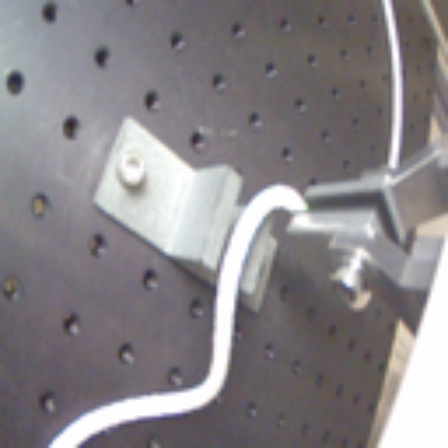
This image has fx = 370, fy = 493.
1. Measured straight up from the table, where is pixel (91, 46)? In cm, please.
Its height is 0.0 cm.
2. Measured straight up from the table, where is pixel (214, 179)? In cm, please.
Its height is 2.1 cm.
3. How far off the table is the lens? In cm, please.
It's 13.7 cm up.
